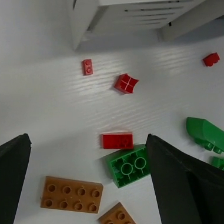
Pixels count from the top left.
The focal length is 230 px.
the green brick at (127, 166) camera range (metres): 0.25
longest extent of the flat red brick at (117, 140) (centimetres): 3
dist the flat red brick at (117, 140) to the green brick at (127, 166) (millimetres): 29
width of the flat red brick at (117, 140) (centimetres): 2
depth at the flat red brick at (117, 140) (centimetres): 25
